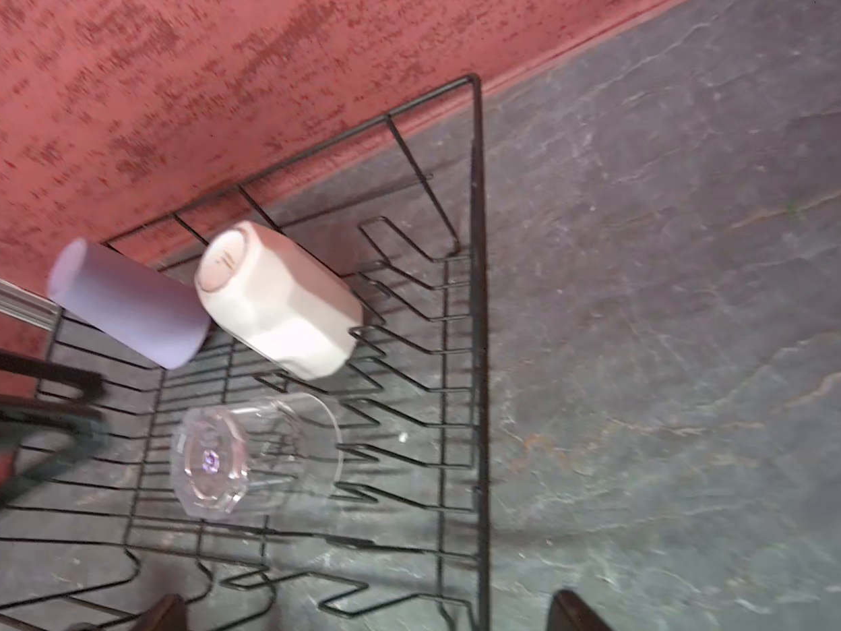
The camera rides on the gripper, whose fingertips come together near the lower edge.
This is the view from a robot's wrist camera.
Prompt: Determine the left-right offset of the lavender cup at (x=127, y=303) from the fingertips.
A. left by 0.209 metres
B. right by 0.209 metres
Response: A. left by 0.209 metres

Prompt: How far must the end effector move forward until its tips are level with the lavender cup at (x=127, y=303)?
A. 0.130 metres
B. 0.337 metres
C. 0.542 metres
D. 0.209 metres
Response: B. 0.337 metres

